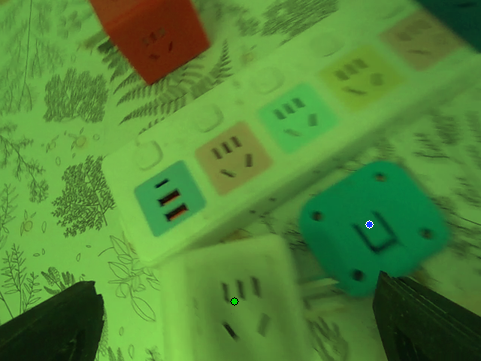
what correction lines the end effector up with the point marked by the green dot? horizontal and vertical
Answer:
Left 0 inches, down 1 inch
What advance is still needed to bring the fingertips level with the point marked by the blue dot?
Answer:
Around 3 inches
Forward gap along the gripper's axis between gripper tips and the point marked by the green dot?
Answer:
Around 1 inch
